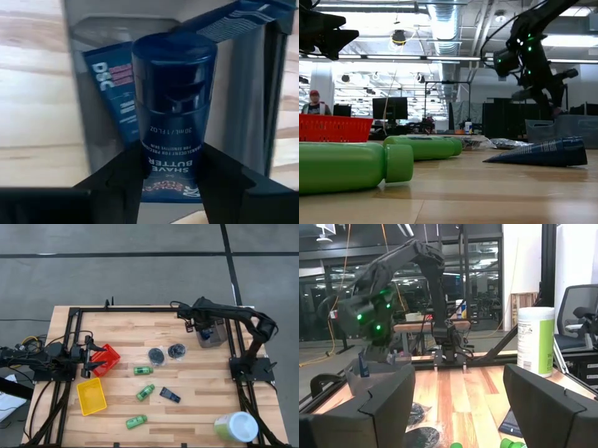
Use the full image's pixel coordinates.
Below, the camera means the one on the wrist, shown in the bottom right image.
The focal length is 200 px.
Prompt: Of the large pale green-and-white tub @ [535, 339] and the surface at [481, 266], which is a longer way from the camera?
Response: surface at [481, 266]

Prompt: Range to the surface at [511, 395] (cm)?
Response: 9.7

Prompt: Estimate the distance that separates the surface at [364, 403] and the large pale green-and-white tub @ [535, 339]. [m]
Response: 0.614

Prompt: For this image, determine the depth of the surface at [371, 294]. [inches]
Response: 17.4

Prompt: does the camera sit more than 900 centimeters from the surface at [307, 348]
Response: no

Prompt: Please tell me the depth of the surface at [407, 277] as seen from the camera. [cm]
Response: 369.1

